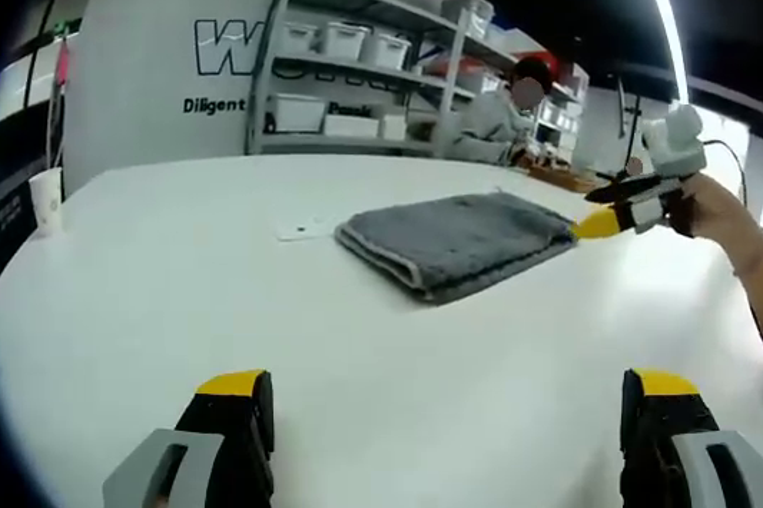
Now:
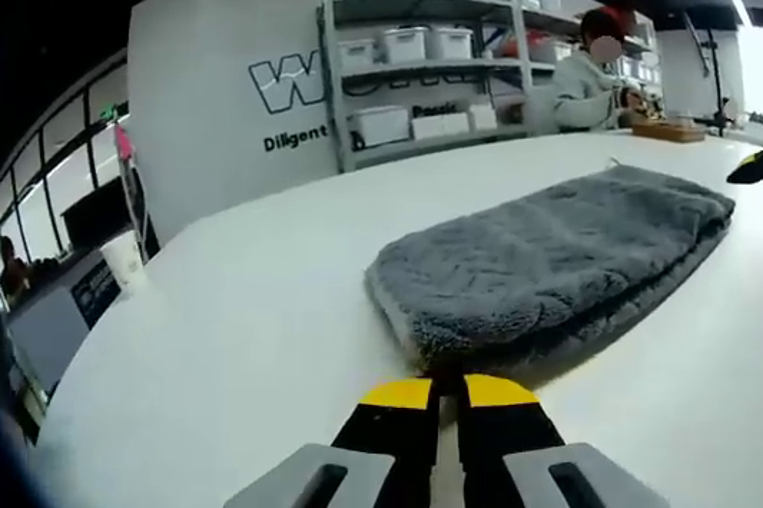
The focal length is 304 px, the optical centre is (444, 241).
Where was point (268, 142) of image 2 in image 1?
[188, 103]
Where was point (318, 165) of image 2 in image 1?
[227, 138]
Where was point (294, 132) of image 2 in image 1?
[214, 99]
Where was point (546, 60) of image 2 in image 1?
[470, 88]
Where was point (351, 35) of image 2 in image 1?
[298, 17]
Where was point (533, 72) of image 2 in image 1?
[454, 96]
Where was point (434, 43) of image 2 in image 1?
[371, 47]
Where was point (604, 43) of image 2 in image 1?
[526, 89]
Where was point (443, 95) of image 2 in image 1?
[362, 97]
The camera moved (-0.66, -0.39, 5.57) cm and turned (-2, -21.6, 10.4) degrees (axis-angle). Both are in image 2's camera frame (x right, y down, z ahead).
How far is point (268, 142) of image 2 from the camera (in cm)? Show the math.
Same point in image 1: (188, 103)
Lens distortion: too large to triangulate
Depth ≈ 201.6 cm
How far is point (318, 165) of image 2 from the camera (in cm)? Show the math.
Same point in image 1: (227, 138)
Lens distortion: too large to triangulate
Depth ≈ 227.2 cm
